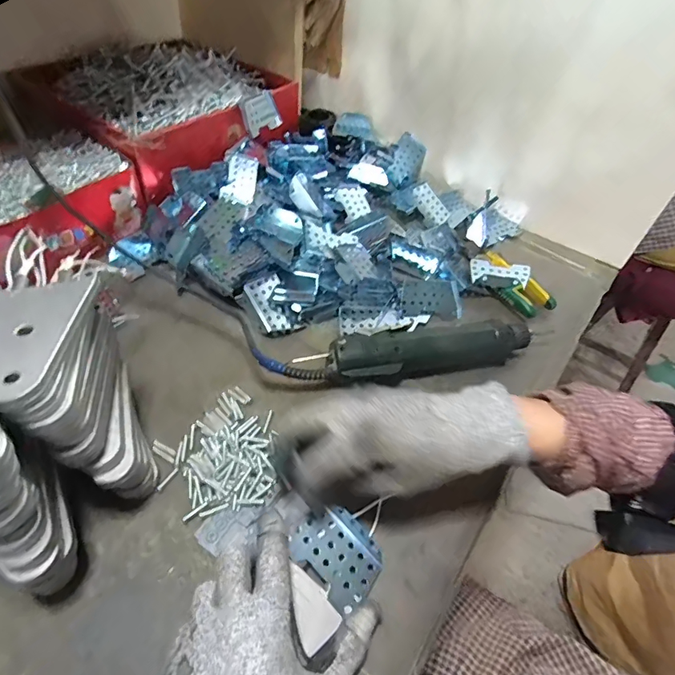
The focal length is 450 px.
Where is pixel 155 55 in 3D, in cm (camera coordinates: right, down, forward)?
(-25.7, -39.8, 63.0)

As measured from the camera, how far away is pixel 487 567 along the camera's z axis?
1.092m

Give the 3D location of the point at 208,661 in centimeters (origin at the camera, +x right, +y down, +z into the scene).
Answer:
(-7.0, 17.5, 24.1)

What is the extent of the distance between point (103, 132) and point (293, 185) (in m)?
0.226

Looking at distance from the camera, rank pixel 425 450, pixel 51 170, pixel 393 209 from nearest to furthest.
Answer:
pixel 425 450 → pixel 51 170 → pixel 393 209

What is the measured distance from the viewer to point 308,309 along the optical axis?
48.2cm

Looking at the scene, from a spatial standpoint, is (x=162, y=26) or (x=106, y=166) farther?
(x=162, y=26)

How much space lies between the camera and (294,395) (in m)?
0.419

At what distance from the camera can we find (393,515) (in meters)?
0.357

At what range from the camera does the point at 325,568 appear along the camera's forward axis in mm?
310

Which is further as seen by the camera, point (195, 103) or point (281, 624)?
point (195, 103)

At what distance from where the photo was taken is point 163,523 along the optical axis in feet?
1.101

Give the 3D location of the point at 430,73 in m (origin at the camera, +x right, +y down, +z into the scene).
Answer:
(0.127, -0.363, 0.613)

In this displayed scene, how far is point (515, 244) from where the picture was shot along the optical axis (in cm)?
62.4

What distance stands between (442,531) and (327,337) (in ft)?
0.718

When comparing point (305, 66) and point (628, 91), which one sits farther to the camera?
point (305, 66)

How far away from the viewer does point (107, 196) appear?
19.54 inches

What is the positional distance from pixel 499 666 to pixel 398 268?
0.443m

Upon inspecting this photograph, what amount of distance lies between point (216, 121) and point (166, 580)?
526mm

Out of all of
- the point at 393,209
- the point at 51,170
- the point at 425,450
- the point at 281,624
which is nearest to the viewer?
the point at 281,624

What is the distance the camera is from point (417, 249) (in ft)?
1.793

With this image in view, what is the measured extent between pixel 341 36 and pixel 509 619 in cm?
78.9

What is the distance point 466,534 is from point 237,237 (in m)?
0.381
